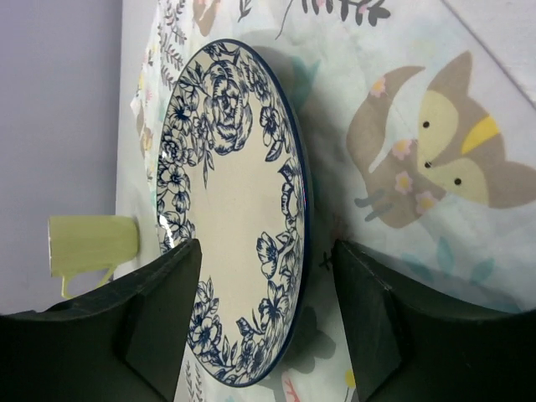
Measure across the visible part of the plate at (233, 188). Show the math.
Real size ≈ 19.4 cm
Opposite edges: (234, 40), (234, 385)
Size in pixels = 385 − 40 = 345 px
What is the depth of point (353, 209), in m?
0.139
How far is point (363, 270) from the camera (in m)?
0.102
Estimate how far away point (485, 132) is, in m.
0.097
